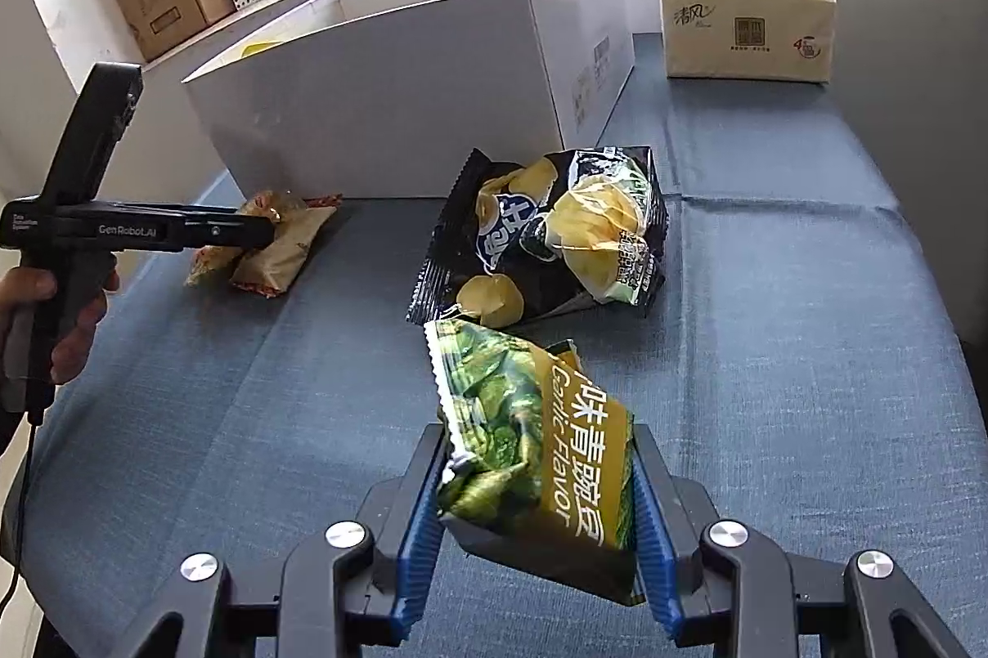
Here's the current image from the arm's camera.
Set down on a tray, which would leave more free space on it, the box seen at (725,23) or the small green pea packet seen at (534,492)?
the small green pea packet
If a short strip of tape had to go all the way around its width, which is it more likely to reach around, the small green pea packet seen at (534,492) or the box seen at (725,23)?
the small green pea packet
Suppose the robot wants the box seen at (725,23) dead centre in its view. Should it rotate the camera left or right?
right
